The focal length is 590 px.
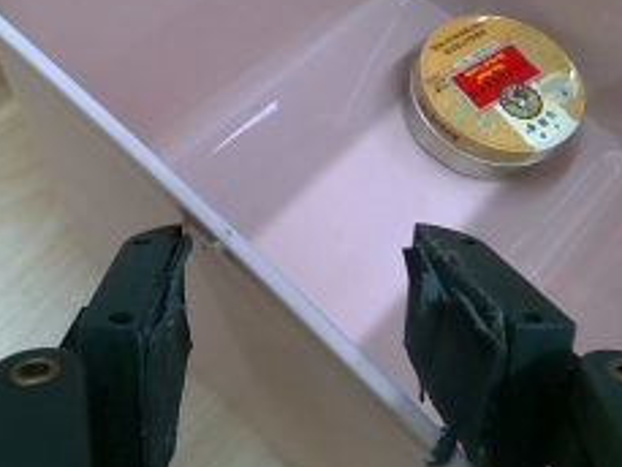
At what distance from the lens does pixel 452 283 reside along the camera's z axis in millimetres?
92

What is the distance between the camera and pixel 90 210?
0.166 m

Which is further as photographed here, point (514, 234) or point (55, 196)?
point (514, 234)

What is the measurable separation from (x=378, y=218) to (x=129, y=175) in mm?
151

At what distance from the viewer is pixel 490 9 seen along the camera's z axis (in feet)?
0.914

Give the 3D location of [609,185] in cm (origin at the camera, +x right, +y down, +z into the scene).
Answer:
(12.8, -2.0, 26.8)

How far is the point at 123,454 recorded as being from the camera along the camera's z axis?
0.073 meters

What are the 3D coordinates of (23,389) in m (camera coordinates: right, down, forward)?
(-0.032, 0.017, 0.062)

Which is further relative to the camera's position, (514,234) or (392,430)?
(514,234)

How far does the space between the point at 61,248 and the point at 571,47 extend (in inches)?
8.95

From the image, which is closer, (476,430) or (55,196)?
(476,430)

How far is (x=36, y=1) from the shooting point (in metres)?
0.157

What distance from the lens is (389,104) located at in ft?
0.870

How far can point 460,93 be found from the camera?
0.798 feet

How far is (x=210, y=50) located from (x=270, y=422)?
140mm

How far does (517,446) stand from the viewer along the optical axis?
0.079 meters

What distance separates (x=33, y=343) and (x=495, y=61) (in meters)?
0.211

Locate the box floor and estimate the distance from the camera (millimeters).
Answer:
(349, 215), 239 millimeters
